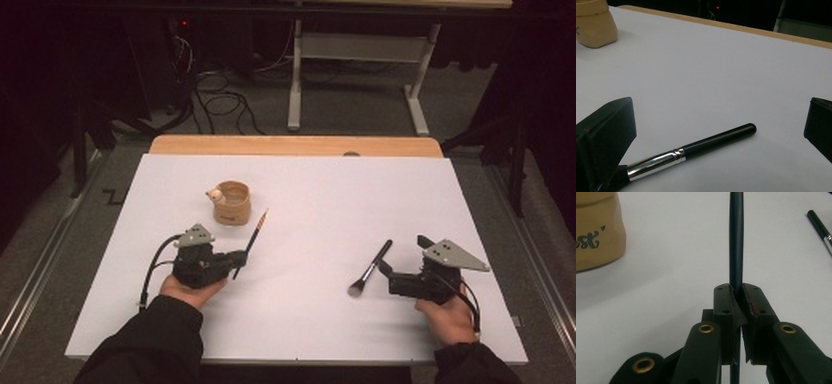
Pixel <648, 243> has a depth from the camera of 19cm.
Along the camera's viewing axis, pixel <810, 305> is 19cm out.
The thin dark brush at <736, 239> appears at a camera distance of 9cm.
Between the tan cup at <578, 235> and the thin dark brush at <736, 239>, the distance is 11cm.
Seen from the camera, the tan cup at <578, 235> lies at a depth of 13cm.
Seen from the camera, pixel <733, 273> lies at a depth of 9cm.
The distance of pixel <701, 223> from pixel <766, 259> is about 9cm.
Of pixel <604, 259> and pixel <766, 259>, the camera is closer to pixel <604, 259>.
